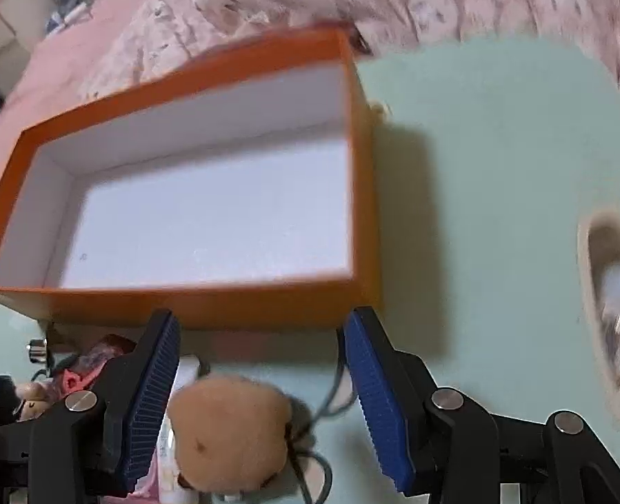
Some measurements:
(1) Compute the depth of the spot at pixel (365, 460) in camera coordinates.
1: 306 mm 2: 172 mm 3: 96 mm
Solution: 2: 172 mm
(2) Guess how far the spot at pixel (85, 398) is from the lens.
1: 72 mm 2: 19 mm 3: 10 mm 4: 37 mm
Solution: 1: 72 mm
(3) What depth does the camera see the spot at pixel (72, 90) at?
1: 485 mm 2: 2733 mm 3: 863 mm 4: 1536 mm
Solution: 3: 863 mm
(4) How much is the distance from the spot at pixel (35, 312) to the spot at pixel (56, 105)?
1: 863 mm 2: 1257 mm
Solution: 1: 863 mm
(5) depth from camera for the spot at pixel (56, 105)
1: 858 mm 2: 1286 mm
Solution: 1: 858 mm
